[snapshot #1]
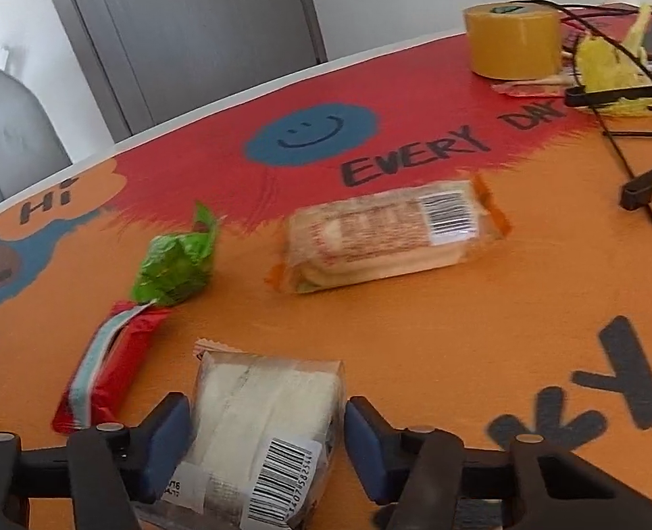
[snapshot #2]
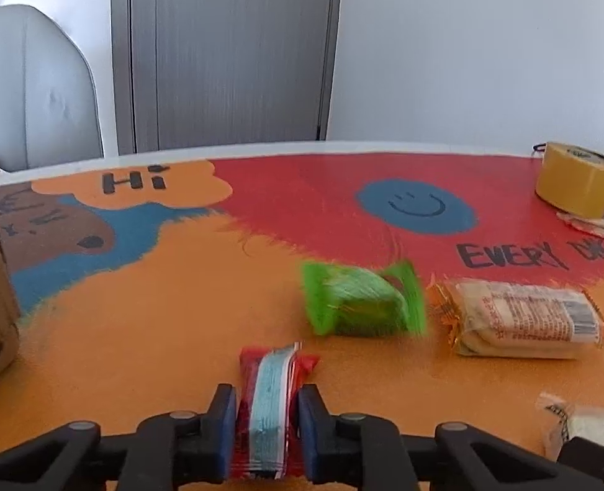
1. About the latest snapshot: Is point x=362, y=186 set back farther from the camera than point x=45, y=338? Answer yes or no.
Yes
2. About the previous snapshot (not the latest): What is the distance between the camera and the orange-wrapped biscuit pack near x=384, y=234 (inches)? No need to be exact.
I'd say 8 in.
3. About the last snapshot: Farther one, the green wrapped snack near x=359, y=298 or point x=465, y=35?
Point x=465, y=35 is the more distant one.
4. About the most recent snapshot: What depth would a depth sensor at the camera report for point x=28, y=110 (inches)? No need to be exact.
It's 26 in away.
